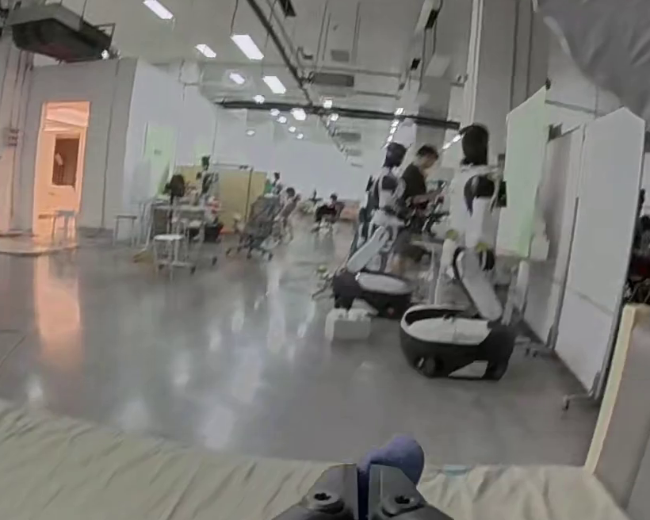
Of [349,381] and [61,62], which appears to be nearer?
[349,381]

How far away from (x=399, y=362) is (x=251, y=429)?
1.275 meters

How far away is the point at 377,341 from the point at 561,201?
6.118 feet

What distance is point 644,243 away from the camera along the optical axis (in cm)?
366.3

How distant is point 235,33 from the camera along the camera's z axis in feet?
22.548

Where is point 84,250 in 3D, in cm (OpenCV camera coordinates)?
(-342.9, -15.6, 586.6)

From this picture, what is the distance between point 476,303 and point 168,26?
699.7 cm

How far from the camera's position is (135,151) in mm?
6558

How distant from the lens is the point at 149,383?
2.315 m

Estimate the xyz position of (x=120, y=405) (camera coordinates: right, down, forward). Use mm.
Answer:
(-1028, 704, 2021)

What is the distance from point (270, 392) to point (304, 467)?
1.560 metres

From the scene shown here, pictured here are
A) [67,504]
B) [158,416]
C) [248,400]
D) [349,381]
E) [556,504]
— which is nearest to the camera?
[67,504]

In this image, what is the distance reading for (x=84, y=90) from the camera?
6.374 meters

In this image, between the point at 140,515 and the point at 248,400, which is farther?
the point at 248,400

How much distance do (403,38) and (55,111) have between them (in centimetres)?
596.0

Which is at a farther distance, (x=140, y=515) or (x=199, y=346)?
(x=199, y=346)

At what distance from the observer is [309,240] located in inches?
270.92

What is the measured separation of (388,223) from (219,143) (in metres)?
4.507

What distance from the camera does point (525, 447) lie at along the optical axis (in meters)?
1.833

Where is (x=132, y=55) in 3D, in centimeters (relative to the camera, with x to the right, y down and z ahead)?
(-335.5, -351.0, 687.0)

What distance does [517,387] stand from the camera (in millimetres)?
2532

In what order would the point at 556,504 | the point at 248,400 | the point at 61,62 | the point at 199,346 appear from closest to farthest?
the point at 556,504, the point at 248,400, the point at 199,346, the point at 61,62

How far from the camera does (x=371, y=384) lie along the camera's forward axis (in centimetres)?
253.1
